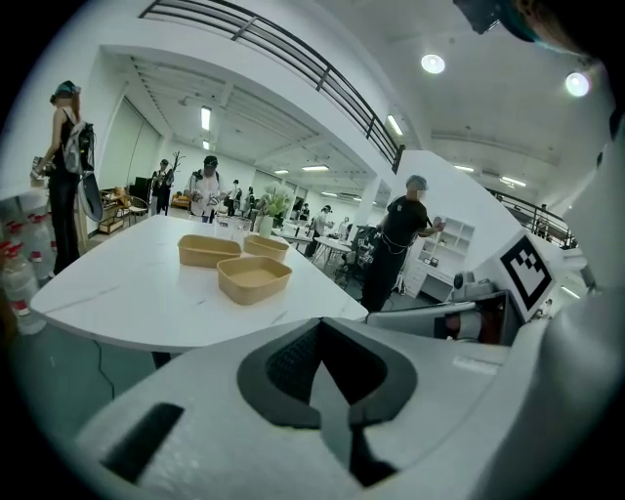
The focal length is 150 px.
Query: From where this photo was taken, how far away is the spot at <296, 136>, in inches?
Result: 114.4 in.
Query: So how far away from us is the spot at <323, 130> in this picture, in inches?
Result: 83.6 in.
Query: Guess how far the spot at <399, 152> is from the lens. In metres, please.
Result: 3.587 m.
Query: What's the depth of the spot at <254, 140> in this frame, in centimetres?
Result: 339.6 cm.
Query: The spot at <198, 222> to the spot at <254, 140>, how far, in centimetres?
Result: 415.2 cm.
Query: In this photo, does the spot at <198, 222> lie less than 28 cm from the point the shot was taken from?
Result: No.
